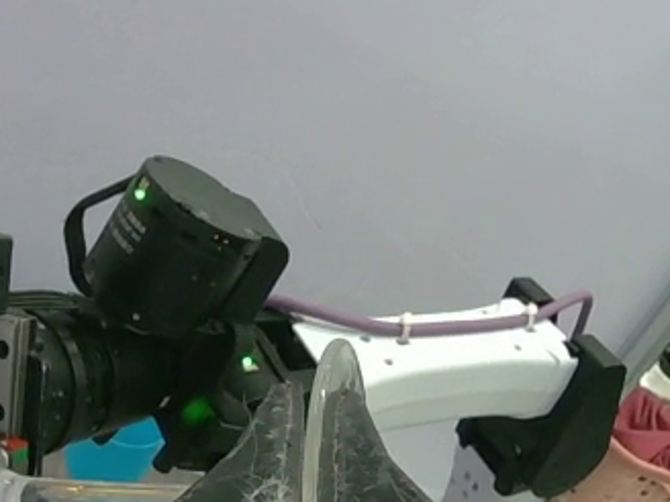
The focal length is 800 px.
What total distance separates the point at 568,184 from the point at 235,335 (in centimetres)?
60.5

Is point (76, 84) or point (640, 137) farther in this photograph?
point (640, 137)

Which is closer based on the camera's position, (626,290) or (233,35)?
(233,35)

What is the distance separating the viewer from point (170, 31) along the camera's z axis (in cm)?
73.9

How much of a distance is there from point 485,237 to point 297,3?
12.56 inches

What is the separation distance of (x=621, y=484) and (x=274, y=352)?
0.821 meters

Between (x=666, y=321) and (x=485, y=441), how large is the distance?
1.545 ft

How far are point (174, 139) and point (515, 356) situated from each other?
0.450 metres

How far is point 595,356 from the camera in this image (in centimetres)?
47.8

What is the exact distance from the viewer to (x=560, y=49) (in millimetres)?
792

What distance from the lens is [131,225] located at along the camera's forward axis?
11.97 inches

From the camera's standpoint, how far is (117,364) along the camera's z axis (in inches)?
12.27

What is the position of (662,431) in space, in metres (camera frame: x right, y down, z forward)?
(0.445, 0.246, 1.075)

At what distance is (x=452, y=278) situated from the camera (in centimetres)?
89.7

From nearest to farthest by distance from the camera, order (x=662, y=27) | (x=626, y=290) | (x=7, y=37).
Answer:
(x=7, y=37), (x=662, y=27), (x=626, y=290)

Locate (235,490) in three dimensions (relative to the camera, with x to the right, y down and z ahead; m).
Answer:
(-0.012, 0.028, 0.092)

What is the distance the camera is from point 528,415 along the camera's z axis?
1.614 feet

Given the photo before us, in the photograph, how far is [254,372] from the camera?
0.355 meters

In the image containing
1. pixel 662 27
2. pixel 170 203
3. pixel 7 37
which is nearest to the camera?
pixel 170 203

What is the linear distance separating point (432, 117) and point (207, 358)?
52.1cm

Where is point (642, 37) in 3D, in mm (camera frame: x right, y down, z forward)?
(298, -206, 796)

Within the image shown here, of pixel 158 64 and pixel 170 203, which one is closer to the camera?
pixel 170 203

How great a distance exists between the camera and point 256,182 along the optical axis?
2.679ft
